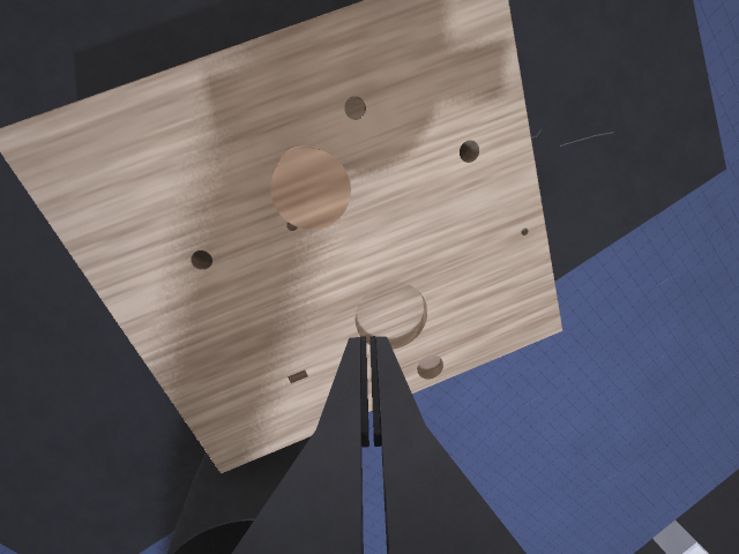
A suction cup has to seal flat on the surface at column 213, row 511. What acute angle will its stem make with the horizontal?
1 degree
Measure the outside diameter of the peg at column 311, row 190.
0.025 m
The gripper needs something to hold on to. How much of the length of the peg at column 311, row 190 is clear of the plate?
0.063 m
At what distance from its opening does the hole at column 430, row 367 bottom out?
0.006 m
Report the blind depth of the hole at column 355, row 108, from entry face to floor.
0.004 m
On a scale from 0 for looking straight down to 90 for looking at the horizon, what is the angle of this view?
22 degrees
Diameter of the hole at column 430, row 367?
0.016 m
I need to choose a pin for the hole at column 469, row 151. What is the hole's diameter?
0.010 m
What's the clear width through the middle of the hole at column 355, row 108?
0.010 m
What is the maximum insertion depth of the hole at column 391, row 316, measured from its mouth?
0.007 m
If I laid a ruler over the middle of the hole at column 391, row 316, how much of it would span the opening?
0.040 m
